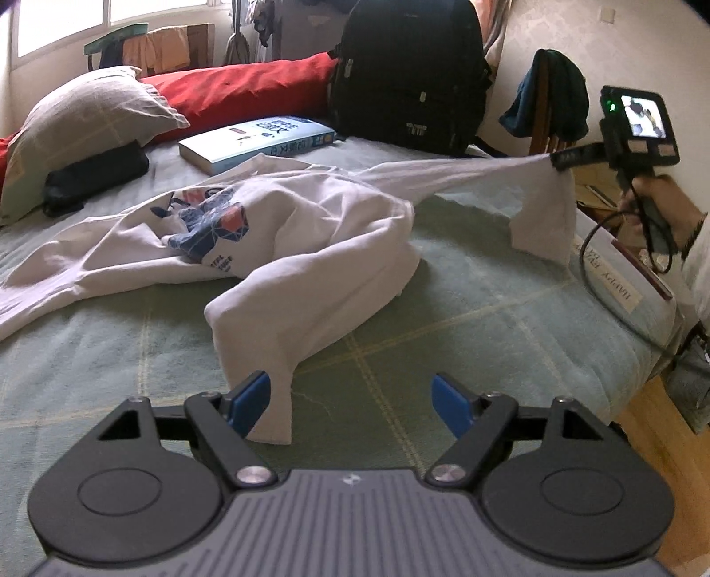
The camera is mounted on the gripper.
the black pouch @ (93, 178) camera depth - 41.0 centimeters.
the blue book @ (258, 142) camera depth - 52.0 centimeters.
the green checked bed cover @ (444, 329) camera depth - 26.3 centimeters.
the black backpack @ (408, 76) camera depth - 57.0 centimeters.
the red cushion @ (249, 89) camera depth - 66.1 centimeters.
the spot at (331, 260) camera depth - 21.2 centimeters.
